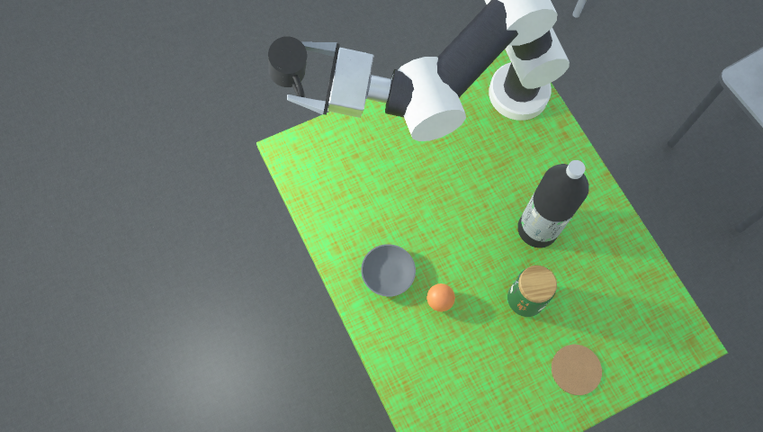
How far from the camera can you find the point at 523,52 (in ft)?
5.034

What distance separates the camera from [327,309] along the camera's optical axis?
100.07 inches

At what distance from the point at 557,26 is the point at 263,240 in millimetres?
1392

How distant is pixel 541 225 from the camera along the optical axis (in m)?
1.536

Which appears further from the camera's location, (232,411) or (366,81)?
(232,411)

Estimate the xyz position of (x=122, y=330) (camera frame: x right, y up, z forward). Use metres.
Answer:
(-0.833, -0.370, 2.494)

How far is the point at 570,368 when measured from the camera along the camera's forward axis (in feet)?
5.085

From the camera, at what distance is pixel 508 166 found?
1712mm

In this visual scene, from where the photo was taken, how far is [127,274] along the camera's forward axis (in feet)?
8.408

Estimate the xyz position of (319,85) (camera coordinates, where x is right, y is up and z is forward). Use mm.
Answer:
(-226, 478, 2844)

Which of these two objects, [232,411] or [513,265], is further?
[232,411]

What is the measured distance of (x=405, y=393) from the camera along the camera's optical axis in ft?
5.005

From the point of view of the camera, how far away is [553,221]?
1.501m

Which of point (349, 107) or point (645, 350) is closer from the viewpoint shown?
point (349, 107)

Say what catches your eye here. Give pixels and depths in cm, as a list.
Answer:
- mug [288, 63]: 133.0 cm
- coaster [576, 370]: 154.9 cm

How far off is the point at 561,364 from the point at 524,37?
64.7 centimetres

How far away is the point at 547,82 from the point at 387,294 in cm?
56.0

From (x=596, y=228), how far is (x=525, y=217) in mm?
188
